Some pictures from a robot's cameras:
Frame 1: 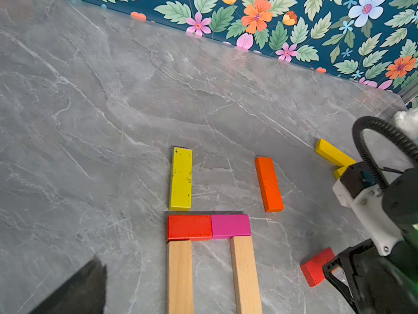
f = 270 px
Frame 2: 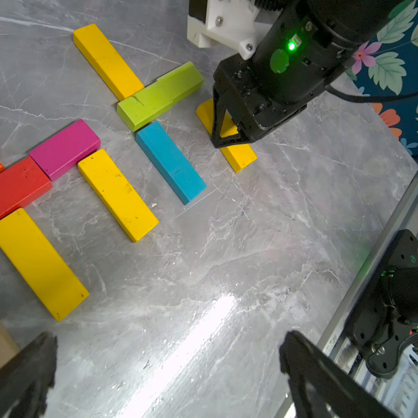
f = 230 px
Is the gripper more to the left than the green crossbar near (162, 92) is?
Nope

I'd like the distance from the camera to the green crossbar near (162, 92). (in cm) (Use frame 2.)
Around 27.3 centimetres.

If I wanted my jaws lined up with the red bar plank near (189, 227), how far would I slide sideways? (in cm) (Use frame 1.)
Best guess: 7.1 centimetres to the left.

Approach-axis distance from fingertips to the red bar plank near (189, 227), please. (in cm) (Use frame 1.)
Approximately 19.9 centimetres.

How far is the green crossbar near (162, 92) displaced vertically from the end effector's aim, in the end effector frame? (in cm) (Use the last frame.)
Roughly 7.9 centimetres up.

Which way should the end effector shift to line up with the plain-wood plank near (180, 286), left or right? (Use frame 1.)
Left.

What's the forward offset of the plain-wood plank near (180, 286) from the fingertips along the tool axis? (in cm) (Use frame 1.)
Close to 14.0 centimetres.

